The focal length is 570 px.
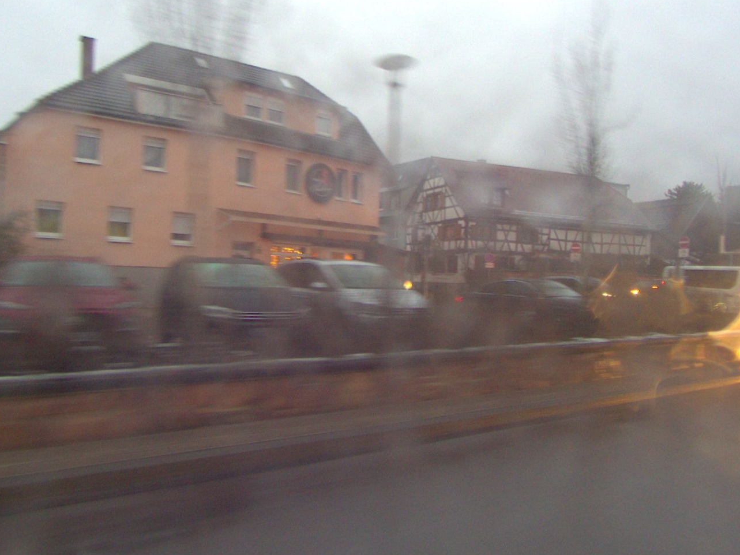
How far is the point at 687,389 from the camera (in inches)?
341

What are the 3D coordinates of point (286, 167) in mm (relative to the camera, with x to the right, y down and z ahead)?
(-3753, -4718, 24944)

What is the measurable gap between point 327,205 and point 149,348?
20.9m

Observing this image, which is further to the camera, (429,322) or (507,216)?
(507,216)

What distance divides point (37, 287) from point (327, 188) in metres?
21.4

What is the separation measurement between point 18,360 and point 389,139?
602 cm

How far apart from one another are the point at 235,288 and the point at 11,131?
16.4m

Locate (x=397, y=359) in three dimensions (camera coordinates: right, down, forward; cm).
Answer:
(27, 83, 607)

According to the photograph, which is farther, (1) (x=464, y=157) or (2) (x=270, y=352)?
(1) (x=464, y=157)

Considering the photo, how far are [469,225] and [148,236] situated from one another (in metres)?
27.3

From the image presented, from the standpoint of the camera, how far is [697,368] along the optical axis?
10052 mm

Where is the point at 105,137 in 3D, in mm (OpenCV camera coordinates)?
(-9487, -4829, 19432)

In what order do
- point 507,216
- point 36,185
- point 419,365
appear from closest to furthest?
point 419,365 → point 36,185 → point 507,216

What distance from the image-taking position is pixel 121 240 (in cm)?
1983

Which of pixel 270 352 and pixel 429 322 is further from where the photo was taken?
pixel 429 322

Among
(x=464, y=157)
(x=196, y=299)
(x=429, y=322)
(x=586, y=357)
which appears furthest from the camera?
(x=464, y=157)

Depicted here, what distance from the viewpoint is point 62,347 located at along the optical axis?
462 cm

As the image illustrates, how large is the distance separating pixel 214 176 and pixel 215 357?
17.8m

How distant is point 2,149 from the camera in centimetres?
1744

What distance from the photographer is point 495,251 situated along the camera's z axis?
39896 mm

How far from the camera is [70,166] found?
18.7m

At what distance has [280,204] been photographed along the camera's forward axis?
2412cm

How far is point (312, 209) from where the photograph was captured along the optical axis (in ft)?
82.7
